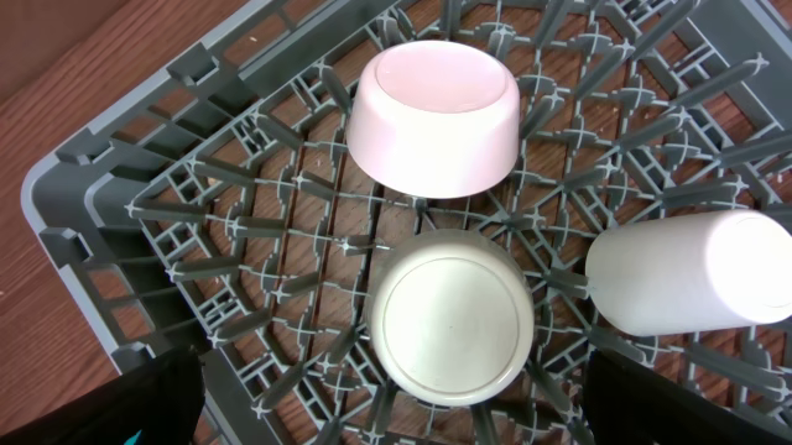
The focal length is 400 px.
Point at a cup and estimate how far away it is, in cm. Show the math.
Location: (693, 284)
Edges: (683, 216), (696, 331)
Apparent size = sqrt((696 - 683)**2 + (331 - 216)**2) = 116 px
True size ~ 6.2 cm
Distance from the camera = focal length * true size / apparent size = 400 * 6.2 / 116 = 21.4 cm
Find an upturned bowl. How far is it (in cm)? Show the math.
Location: (432, 118)
Edges: (349, 119), (519, 119)
Apparent size = 519 - 349 = 170 px
True size ~ 10.1 cm
Distance from the camera = focal length * true size / apparent size = 400 * 10.1 / 170 = 23.8 cm
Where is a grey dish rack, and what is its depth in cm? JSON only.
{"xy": [100, 197], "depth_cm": 30.8}
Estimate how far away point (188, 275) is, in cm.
27.8
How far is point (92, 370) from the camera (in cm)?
36.4
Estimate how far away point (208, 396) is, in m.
0.288
